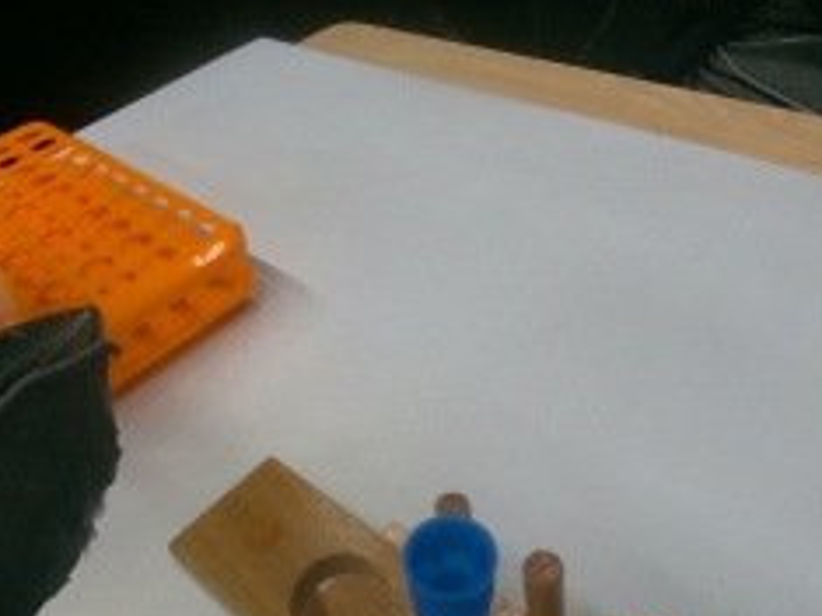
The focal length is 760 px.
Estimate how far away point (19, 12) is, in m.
1.05
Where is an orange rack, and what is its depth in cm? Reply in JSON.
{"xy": [99, 239], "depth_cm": 37.7}
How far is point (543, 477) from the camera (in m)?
0.29
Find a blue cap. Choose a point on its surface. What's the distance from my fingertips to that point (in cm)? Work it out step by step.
Where the fingertips would meet: pixel (465, 337), depth: about 11.2 cm
Blue cap: pixel (449, 551), depth: about 13.2 cm
Ahead = object depth - fingertip depth = 13.2 - 11.2 = 2.0 cm
Right of the fingertips: about -0.1 cm
Down from the fingertips: about 3.8 cm
Straight-line distance = sqrt(ahead^2 + right^2 + down^2) = sqrt(2.0^2 + (-0.1)^2 + 3.8^2) = 4.3 cm
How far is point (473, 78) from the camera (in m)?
0.60
